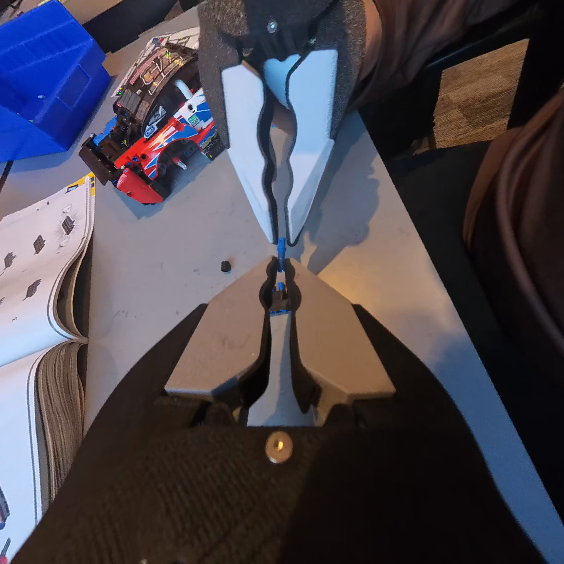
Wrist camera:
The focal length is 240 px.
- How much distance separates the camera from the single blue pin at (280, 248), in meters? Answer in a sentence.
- Looking through the camera, the single blue pin at (280, 248) is about 0.16 m away.
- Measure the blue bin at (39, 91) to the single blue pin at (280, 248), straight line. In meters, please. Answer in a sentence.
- Measured point to point, the blue bin at (39, 91) and the single blue pin at (280, 248) are 0.74 m apart.
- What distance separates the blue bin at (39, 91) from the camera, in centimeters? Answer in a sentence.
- Measured from the camera, the blue bin at (39, 91) is 51 cm away.
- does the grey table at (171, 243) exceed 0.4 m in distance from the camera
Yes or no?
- no
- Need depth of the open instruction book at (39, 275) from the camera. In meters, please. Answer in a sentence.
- The depth of the open instruction book at (39, 275) is 0.26 m.
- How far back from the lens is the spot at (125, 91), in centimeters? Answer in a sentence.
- From where the picture was taken, the spot at (125, 91) is about 26 cm away.
